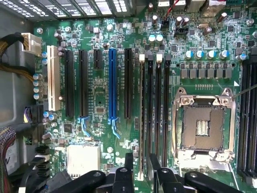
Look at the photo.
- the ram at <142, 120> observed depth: 21.1 cm
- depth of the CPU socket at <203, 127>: 20.3 cm
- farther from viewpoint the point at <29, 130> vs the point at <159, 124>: the point at <159, 124>
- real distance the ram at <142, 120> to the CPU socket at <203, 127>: 7.8 cm
